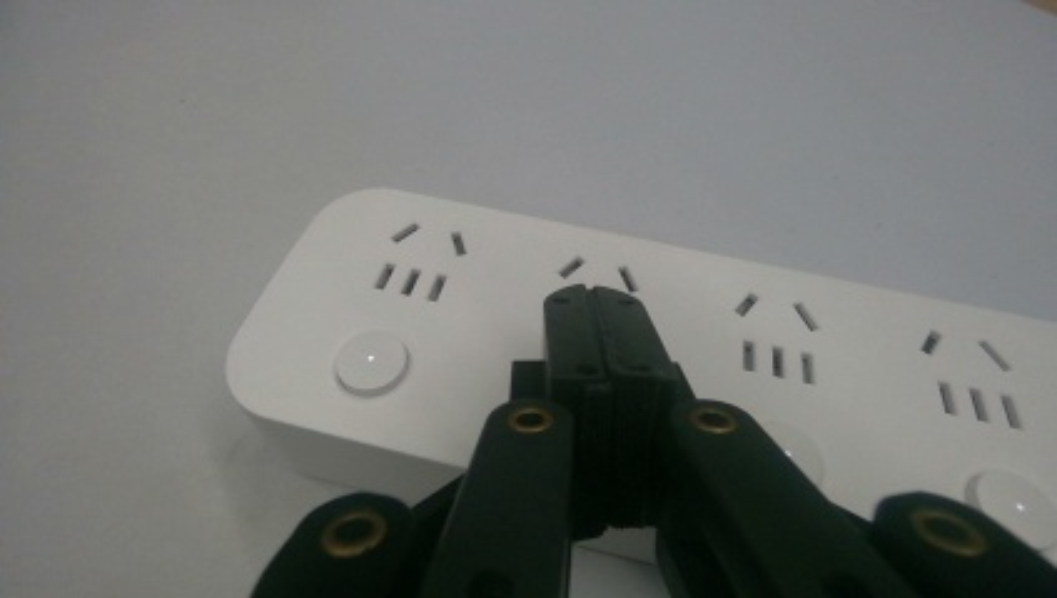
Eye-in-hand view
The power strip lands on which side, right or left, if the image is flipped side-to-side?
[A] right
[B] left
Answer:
[B]
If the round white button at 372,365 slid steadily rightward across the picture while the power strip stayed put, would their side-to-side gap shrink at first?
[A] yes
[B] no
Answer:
[A]
